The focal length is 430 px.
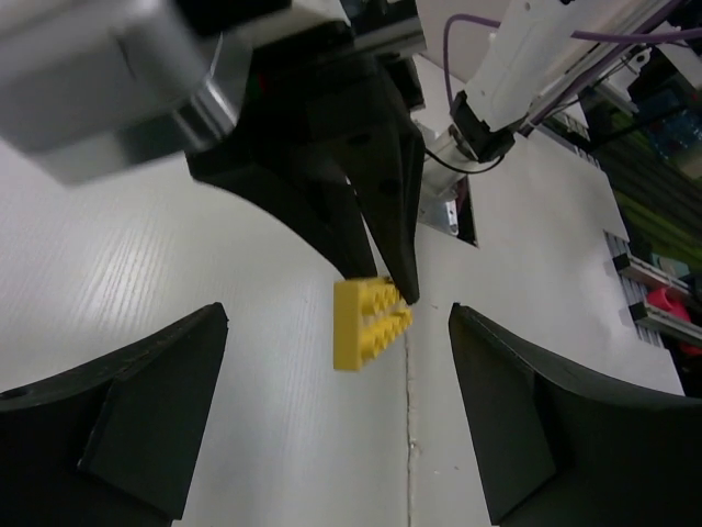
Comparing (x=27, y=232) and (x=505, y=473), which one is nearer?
(x=505, y=473)

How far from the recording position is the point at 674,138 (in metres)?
3.542

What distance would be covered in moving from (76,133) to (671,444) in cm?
9.4

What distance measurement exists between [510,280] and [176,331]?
0.581 meters

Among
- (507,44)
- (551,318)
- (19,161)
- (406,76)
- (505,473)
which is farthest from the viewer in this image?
(551,318)

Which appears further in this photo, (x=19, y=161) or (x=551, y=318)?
(x=551, y=318)

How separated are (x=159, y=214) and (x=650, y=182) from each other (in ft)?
13.383

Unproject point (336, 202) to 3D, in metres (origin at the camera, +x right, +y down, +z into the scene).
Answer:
(-0.008, -0.026, 0.183)

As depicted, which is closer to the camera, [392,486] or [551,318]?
[392,486]

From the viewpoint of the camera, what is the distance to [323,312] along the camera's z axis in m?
0.440

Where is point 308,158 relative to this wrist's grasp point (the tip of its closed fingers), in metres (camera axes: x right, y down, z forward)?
(-0.011, -0.059, 0.015)

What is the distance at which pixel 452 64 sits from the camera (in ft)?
2.696

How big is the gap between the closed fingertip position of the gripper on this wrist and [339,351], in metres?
0.013

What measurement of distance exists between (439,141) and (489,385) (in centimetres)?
52.8

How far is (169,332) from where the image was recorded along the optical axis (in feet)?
0.382

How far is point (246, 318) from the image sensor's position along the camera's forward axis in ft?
1.293

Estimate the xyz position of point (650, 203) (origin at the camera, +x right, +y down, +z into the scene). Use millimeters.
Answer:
(2271, -462, 3267)

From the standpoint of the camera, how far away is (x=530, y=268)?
672 mm

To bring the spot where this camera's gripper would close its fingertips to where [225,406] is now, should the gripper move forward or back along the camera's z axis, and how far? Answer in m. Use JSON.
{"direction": "forward", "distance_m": 0.201}

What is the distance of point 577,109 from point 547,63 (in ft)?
2.849

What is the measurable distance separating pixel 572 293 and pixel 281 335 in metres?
0.521

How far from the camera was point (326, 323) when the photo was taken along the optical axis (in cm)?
43.7

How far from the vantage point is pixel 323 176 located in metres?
0.174

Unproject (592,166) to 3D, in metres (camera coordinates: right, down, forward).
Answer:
(0.563, -0.231, 1.011)

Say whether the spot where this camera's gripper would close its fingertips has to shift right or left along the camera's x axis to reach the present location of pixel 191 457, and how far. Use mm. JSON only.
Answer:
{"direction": "left", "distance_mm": 39}

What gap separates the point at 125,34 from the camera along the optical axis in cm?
5.6

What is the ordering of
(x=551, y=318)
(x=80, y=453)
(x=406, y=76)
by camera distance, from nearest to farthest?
1. (x=80, y=453)
2. (x=406, y=76)
3. (x=551, y=318)
